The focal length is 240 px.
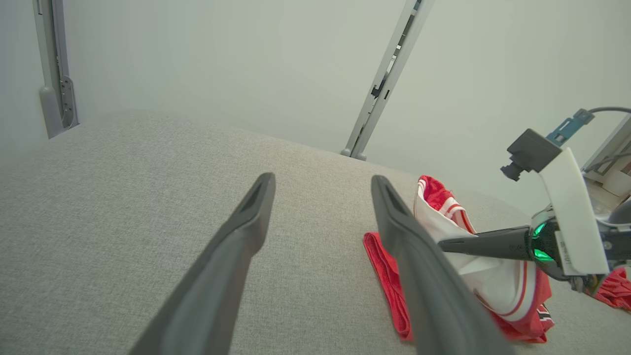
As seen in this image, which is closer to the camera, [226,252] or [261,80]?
[226,252]

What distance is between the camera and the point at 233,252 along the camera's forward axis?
0.070 metres

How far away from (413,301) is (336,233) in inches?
10.29

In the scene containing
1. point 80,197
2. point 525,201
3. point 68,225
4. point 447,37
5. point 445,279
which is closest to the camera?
point 445,279

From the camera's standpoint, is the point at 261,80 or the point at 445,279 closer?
the point at 445,279

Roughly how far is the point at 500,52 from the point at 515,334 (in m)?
0.912

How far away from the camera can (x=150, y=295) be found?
200 mm

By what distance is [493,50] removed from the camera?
2.652 feet

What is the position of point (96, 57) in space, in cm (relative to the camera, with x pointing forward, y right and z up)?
(72.7, -69.6, 35.6)

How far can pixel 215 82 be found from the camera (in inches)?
31.43

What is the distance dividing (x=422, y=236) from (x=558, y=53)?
1196 mm

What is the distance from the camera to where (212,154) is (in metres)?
0.388

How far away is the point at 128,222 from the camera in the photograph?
24.5cm

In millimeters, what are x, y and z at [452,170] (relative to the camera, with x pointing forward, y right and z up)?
(1024, 586, -2)

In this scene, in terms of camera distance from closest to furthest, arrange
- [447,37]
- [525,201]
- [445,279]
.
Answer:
[445,279], [447,37], [525,201]

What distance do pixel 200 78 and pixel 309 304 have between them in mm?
798

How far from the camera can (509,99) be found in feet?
2.911

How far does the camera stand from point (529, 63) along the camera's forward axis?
828mm

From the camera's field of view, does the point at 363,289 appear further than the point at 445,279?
Yes

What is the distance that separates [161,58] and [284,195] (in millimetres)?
710

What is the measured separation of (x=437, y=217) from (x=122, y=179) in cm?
37.2

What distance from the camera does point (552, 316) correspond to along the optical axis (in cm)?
33.0

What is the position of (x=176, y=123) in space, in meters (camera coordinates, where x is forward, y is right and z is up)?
(0.454, -0.265, 0.088)
